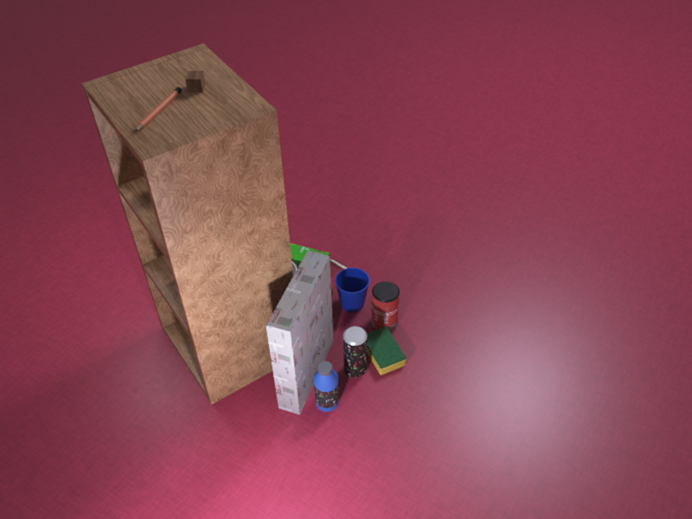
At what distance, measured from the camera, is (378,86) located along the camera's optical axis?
2.468 meters

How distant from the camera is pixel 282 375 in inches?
57.37

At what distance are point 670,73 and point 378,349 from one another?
1.655 meters

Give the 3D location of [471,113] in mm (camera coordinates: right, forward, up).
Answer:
(425, 2347, 492)

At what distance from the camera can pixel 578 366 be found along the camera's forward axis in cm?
163.0

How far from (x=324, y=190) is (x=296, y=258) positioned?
1.067 feet

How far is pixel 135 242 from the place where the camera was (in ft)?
4.907

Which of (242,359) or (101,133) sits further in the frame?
(242,359)

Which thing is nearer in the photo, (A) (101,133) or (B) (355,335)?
(A) (101,133)

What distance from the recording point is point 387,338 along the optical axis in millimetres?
1654

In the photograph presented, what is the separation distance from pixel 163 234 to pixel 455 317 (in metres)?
0.824

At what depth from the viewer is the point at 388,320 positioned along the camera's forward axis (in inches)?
65.71

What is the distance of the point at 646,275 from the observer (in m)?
1.826

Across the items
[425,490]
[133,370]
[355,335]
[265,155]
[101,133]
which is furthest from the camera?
[133,370]

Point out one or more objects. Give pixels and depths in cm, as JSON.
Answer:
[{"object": "can", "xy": [385, 305], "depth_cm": 162.8}, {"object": "box", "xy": [301, 331], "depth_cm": 140.6}]

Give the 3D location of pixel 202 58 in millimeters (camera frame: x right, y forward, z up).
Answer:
(-264, 1284, 371)

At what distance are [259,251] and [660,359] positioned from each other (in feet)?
3.242

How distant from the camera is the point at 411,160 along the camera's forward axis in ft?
7.137
